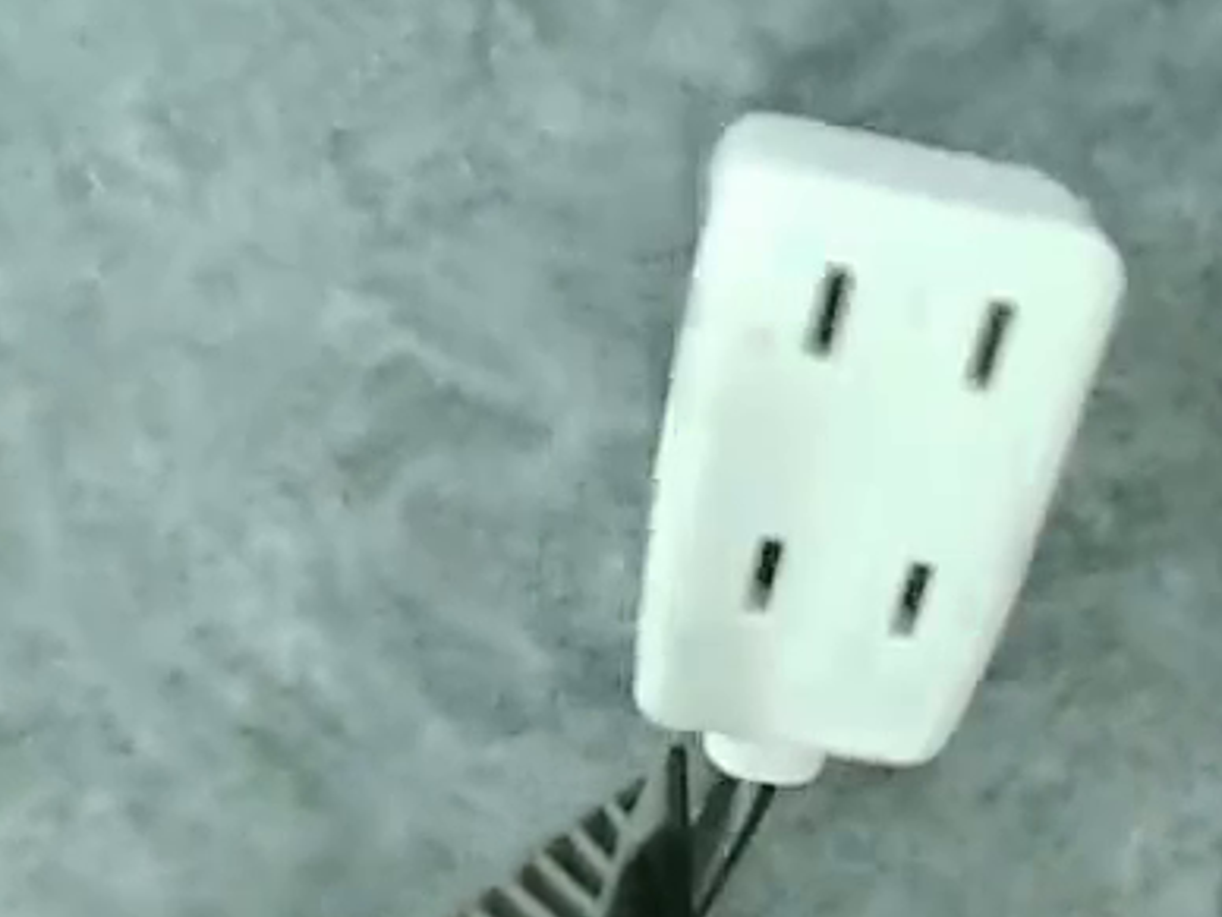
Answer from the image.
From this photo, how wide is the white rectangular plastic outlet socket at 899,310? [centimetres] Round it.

3

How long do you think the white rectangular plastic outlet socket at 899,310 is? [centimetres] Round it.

5

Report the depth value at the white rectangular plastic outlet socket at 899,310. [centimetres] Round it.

10

